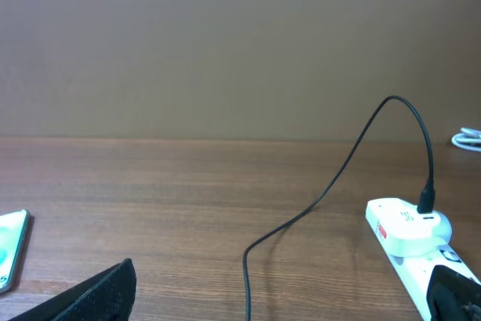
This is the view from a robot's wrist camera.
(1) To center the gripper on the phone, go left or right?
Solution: left
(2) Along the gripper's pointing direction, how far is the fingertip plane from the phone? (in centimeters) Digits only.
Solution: 23.6
